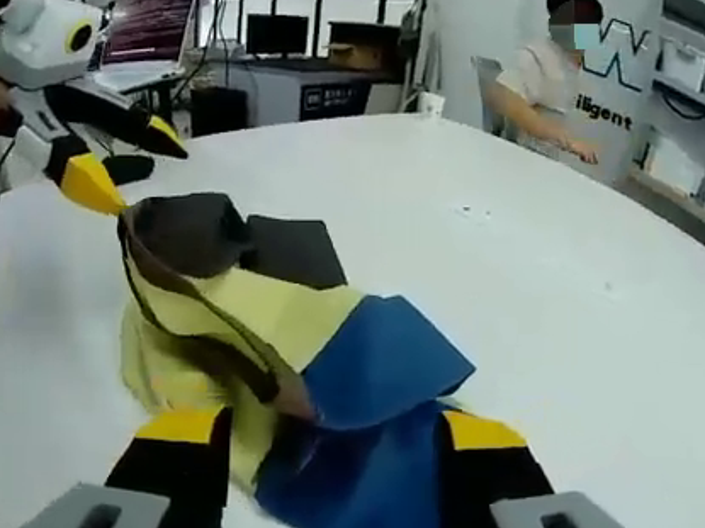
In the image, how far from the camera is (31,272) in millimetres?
260

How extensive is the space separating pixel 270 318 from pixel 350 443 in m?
0.097

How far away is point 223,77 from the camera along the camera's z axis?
2.400m

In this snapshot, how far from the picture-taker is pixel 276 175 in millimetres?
508

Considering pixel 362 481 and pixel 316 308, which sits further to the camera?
pixel 316 308

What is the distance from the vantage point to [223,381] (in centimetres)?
18.7

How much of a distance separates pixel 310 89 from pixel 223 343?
85.86 inches

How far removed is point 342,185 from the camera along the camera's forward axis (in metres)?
0.504

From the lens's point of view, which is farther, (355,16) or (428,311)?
(355,16)

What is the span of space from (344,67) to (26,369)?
247.5 centimetres

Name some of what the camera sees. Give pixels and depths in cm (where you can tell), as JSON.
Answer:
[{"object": "table", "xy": [571, 284], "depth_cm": 37.2}, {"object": "garment", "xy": [282, 369], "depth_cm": 14.9}, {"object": "seated person", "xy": [563, 80]}]

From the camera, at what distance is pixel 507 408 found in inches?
8.95

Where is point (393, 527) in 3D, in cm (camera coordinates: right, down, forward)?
(2.4, 13.3, 14.6)

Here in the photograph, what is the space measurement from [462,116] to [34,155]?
2.596 meters

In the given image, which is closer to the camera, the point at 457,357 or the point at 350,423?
the point at 350,423

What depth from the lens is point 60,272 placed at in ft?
0.885

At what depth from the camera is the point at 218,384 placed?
0.186 meters

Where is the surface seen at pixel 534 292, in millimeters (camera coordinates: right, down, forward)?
(195, 32, 349)
